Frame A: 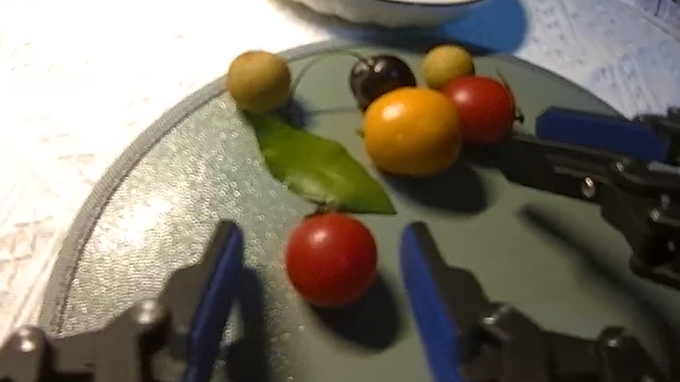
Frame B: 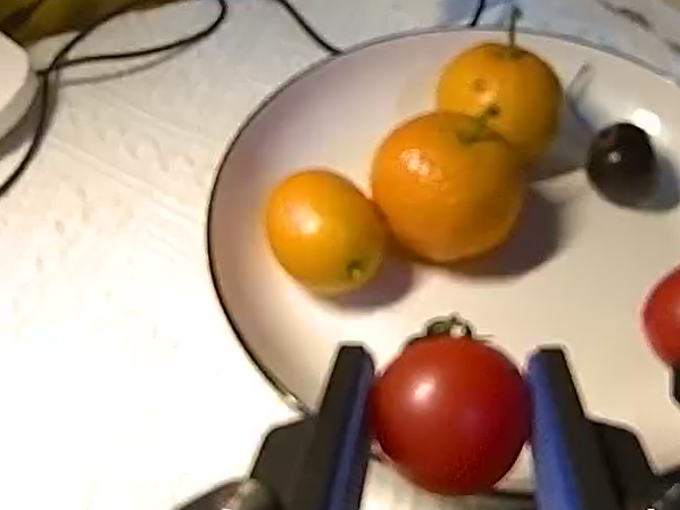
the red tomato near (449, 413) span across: 2.6 centimetres.
